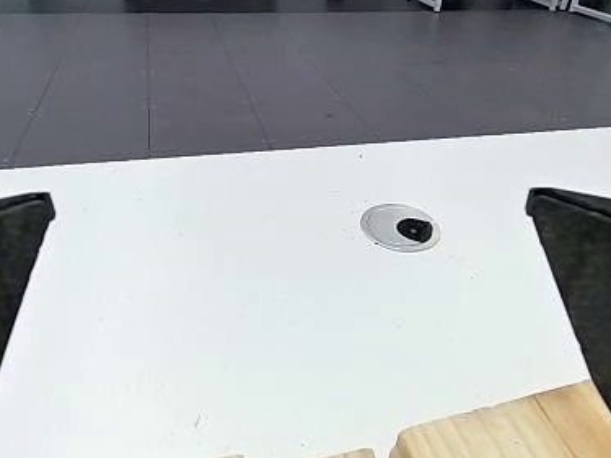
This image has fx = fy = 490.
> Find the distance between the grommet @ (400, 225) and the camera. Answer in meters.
Around 0.38 meters
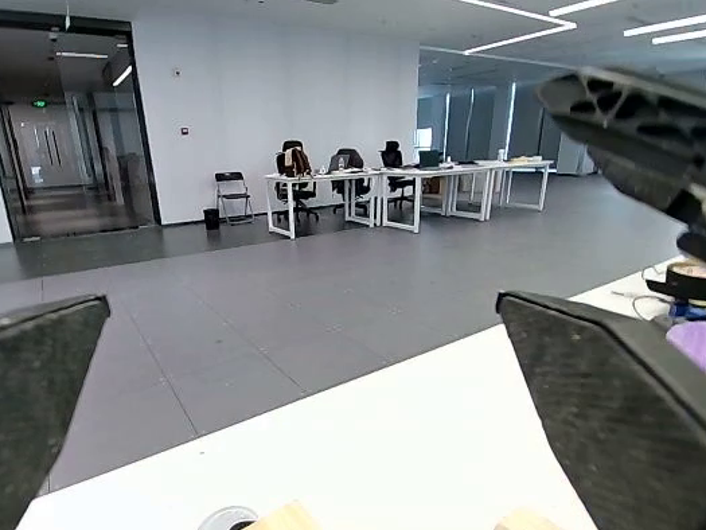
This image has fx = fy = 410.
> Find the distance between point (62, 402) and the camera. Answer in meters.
Around 0.07 meters
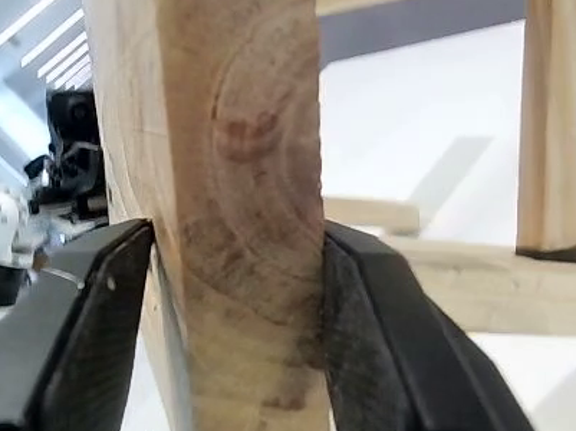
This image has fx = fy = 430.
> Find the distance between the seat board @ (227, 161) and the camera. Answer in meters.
Around 0.08 meters
